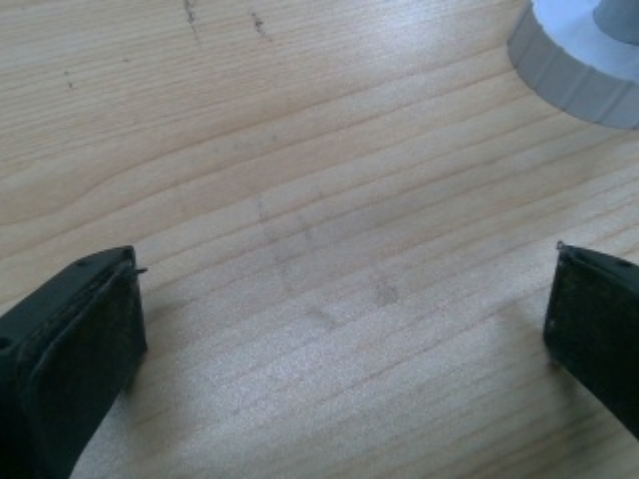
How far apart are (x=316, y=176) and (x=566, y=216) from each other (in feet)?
0.214

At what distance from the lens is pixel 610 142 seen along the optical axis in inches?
4.98

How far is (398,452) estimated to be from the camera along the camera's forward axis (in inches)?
3.46

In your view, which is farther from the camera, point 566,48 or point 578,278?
point 566,48

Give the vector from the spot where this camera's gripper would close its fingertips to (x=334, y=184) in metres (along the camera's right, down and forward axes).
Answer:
(0.001, -0.022, 0.002)

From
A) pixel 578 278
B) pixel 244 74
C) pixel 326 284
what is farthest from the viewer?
pixel 244 74

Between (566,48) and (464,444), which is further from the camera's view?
(566,48)

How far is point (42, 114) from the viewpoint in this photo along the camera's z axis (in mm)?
123

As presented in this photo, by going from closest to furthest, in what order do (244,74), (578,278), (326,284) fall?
(578,278) → (326,284) → (244,74)

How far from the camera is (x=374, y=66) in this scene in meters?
0.137

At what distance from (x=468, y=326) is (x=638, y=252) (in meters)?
0.049

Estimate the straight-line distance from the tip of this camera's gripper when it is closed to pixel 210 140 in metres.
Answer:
0.050

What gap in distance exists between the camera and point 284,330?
98 millimetres

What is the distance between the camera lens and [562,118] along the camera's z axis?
0.130 m

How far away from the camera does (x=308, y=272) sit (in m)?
0.105

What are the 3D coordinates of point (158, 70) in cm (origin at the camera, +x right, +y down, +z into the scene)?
(-5.1, -5.3, 13.3)

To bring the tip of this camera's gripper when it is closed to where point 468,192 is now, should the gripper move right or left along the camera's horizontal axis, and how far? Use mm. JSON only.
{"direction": "right", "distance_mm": 36}

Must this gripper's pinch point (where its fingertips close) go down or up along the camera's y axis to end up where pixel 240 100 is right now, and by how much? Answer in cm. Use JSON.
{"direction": "up", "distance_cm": 4.9}

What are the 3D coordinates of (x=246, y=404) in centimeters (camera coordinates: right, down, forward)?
(-1.6, 3.5, 9.0)

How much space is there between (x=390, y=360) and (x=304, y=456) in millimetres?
27

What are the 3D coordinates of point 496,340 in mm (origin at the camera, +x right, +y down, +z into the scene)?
(39, 23, 99)

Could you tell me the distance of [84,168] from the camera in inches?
4.53

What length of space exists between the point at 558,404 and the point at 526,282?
0.090ft

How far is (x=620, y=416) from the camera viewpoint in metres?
0.077

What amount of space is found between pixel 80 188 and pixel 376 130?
83 millimetres

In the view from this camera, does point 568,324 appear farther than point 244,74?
No

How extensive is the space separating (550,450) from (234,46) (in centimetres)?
13.8
